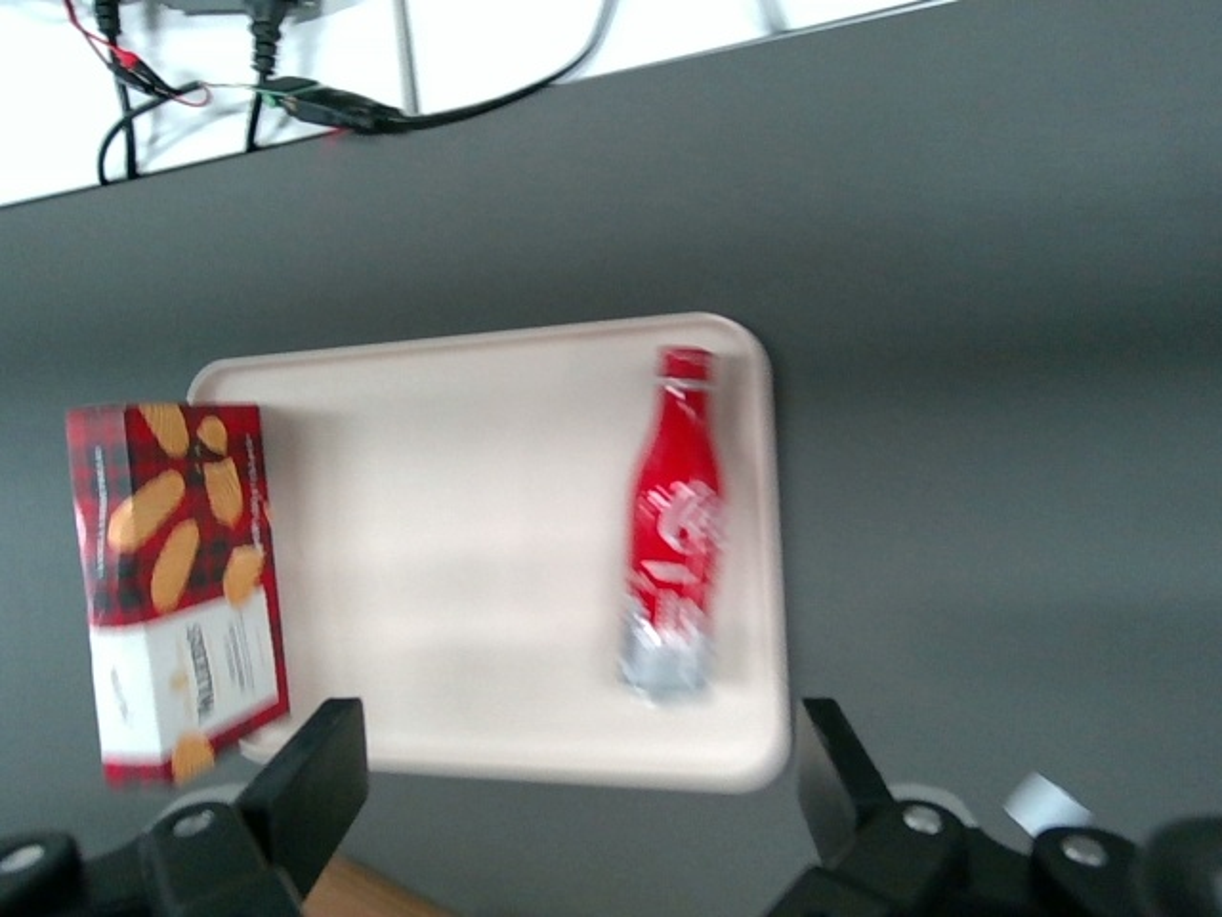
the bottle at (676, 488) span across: 5.0 centimeters
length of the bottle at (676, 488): 19.0 centimeters
